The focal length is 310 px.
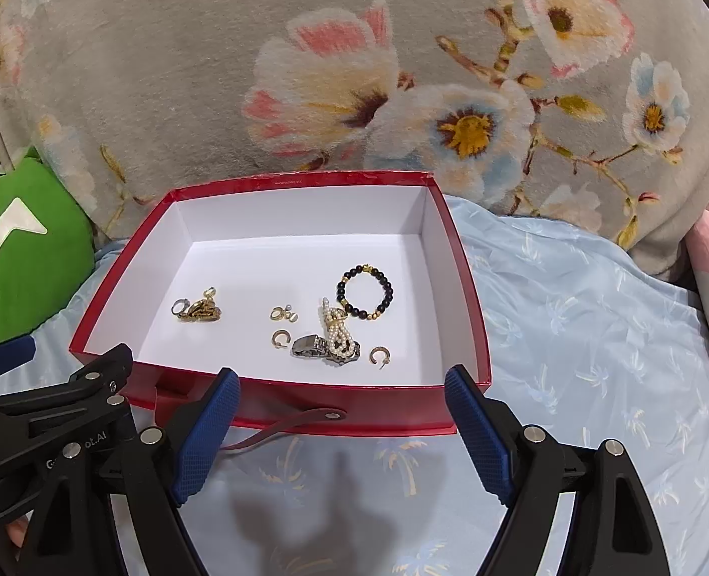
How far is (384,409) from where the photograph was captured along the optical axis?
0.629 ft

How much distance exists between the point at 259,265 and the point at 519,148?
14.31 inches

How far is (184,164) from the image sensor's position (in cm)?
35.0

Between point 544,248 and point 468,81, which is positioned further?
point 544,248

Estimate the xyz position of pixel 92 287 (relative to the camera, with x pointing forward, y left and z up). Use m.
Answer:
(0.326, 0.373, 0.002)

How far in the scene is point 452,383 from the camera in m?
0.098

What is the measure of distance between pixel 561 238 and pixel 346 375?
0.360 metres

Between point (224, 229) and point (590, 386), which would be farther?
point (224, 229)

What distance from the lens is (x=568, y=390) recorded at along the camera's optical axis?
0.247 metres

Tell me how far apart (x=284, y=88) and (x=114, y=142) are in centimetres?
25.1

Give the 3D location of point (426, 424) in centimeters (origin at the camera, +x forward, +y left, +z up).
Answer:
(22.1, -5.7, -10.6)

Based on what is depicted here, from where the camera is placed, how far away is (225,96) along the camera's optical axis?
0.285 meters

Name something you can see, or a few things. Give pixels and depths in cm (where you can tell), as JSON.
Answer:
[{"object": "red box", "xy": [301, 178], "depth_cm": 33.4}, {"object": "pearl strand", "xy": [337, 335]}, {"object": "black bead bracelet", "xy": [388, 287]}]

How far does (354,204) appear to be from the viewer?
0.360 metres

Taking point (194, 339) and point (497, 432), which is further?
point (194, 339)

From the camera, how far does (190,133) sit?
0.317 meters

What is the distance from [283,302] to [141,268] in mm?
171

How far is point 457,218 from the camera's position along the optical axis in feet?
1.252
